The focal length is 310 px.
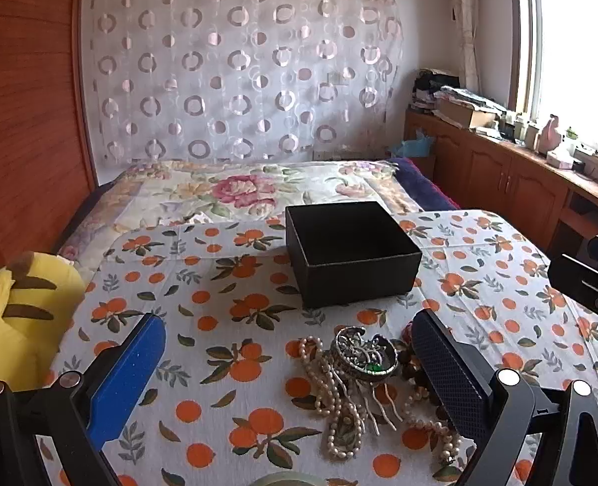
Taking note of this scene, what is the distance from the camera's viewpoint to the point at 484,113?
4.892 ft

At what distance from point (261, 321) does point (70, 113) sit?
119.9 centimetres

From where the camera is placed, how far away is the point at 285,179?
52.04 inches

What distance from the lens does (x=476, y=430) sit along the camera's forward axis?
0.191 ft

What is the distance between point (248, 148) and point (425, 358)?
2193mm

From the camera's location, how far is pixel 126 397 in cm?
7.3

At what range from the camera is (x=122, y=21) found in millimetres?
1412

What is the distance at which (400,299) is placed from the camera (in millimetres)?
327

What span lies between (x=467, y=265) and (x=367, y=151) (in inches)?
80.36

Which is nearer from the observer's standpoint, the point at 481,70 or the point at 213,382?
the point at 213,382

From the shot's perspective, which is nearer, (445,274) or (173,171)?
(445,274)

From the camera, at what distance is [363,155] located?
7.417ft

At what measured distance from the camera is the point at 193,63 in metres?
1.72

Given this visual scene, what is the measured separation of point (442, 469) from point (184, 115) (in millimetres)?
2222

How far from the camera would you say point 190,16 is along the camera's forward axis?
1.53 meters

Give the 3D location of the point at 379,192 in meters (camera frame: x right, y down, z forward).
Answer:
(0.344, -0.211, 1.255)

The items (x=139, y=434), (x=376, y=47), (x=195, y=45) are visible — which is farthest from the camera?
(x=376, y=47)

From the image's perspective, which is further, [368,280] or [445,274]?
[445,274]

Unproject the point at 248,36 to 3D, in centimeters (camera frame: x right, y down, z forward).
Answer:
(-32.9, -138.0, 169.0)

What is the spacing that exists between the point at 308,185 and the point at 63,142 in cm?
102.7

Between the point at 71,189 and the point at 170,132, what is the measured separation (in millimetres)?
1150

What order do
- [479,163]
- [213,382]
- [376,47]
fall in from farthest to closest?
[376,47]
[479,163]
[213,382]

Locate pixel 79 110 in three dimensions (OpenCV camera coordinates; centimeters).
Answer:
(-90.5, -53.7, 93.7)
